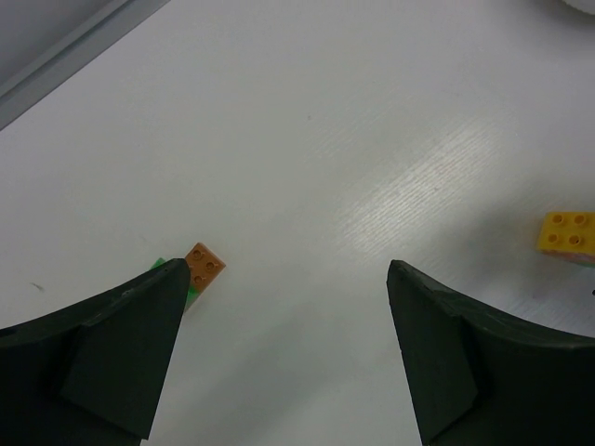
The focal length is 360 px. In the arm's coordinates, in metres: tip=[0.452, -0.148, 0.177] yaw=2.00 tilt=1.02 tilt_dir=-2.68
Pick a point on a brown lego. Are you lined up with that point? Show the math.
Brown lego: pixel (203, 262)
Going straight down, the gripper lands at: (306, 273)
Error right in the picture ≈ -0.091 m
Error up in the picture ≈ 0.010 m
Picture right, in the arm's axes = (cos(yaw), sin(yaw)) = (cos(2.00), sin(2.00)) = (-0.416, 0.909)
Picture up, in the arm's axes = (-sin(yaw), cos(yaw)) = (-0.909, -0.416)
Move = error right × picture right + error up × picture up = -0.091 × (-0.416, 0.909) + 0.010 × (-0.909, -0.416) = (0.029, -0.087) m
New position = tip + move = (0.452, -0.148) + (0.029, -0.087) = (0.481, -0.235) m
Length of the move = √(0.029² + (-0.087)²) = 0.092 m
Lined up (within 0.02 m)? 0.092 ≥ 0.02, so no
